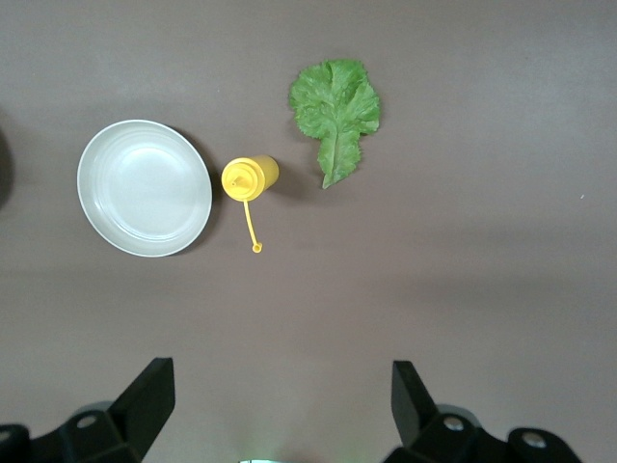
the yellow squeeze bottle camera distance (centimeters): 39.1
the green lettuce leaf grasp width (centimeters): 10.7
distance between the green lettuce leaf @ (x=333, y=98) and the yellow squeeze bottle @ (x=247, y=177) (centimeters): 18.8
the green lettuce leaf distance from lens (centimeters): 49.7
